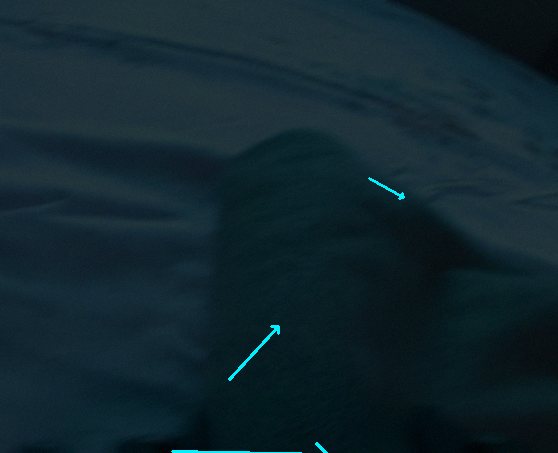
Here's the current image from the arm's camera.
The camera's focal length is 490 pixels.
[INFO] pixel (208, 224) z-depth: 24 centimeters
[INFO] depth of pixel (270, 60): 43 centimeters
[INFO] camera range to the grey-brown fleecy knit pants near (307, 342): 14 centimeters
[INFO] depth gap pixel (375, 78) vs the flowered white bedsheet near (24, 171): 25 centimeters
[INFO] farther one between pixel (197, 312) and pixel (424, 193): Pixel (424, 193)
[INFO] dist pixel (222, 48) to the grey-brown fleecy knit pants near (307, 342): 35 centimeters
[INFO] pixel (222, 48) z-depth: 42 centimeters
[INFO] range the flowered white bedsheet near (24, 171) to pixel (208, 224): 10 centimeters
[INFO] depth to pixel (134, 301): 20 centimeters
